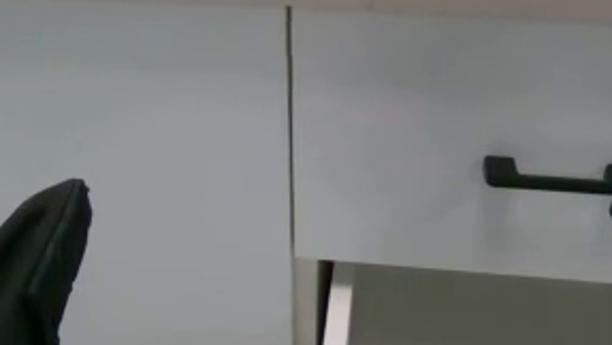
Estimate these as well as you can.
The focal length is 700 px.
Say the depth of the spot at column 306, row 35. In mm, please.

About 427mm.

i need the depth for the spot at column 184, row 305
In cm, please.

Roughly 58.1cm.

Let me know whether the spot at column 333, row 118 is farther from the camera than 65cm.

No

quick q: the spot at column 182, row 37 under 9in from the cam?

No

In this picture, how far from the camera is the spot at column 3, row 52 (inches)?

18.1in from the camera.

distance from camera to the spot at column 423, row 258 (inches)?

I'd say 20.6in.

